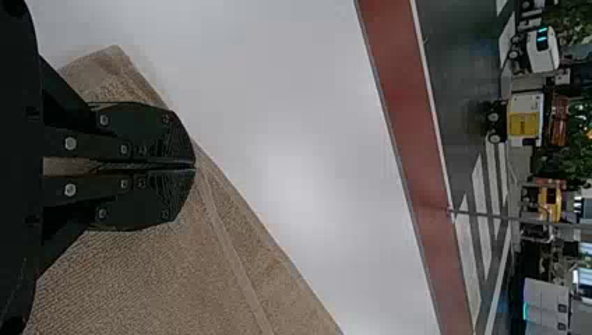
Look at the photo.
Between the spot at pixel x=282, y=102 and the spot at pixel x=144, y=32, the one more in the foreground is the spot at pixel x=144, y=32.
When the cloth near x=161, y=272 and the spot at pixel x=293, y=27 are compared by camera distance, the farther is the spot at pixel x=293, y=27.
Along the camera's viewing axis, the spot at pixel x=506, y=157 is 590.9 cm out.
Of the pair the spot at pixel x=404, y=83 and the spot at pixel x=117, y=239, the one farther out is the spot at pixel x=404, y=83.
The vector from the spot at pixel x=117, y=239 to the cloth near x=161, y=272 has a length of 3.8 cm.
